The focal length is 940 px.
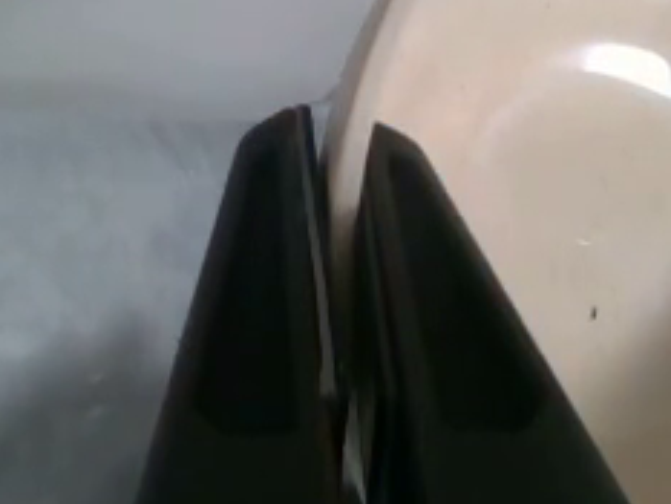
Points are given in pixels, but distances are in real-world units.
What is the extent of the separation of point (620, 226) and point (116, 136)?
0.679 m

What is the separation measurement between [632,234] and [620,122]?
2.1 centimetres

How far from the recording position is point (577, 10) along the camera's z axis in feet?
0.534

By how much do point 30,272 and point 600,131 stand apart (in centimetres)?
67.2

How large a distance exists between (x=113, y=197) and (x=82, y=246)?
0.051 m

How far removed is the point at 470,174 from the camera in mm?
164

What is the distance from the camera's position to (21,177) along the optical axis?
2.521 ft

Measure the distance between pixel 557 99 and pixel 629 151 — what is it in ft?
0.060

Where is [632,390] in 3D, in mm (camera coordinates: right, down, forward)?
(55, 25, 180)

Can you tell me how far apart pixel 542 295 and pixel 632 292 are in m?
0.019

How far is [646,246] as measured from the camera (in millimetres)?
180

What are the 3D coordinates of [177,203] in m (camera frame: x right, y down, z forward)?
(-0.141, -0.044, 0.822)

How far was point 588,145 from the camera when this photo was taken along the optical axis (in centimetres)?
17.2

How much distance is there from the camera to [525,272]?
0.172 m

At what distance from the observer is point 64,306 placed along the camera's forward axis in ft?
2.563

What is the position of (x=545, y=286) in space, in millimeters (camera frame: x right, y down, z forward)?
(38, 6, 174)

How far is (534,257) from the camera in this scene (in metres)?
0.172

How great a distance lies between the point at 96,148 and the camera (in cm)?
79.6
